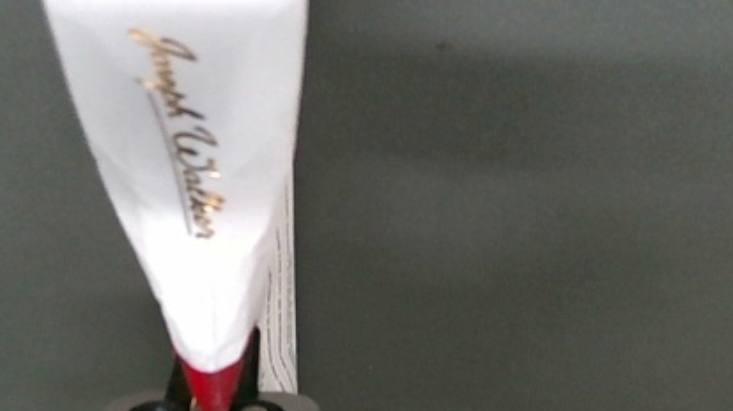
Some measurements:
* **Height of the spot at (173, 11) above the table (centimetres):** 8.4
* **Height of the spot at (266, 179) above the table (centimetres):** 7.9
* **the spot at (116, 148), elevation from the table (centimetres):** 8.1
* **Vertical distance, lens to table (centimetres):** 18.4
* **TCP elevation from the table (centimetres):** 4.6
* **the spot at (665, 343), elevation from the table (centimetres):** 0.0
